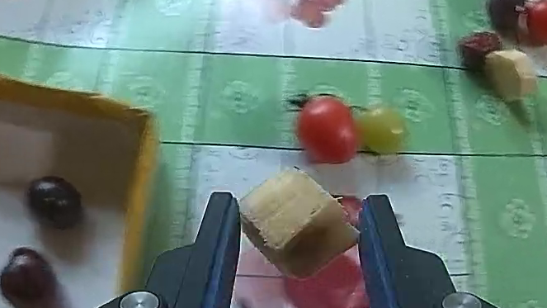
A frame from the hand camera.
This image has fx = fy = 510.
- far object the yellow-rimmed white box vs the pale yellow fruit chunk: The yellow-rimmed white box.
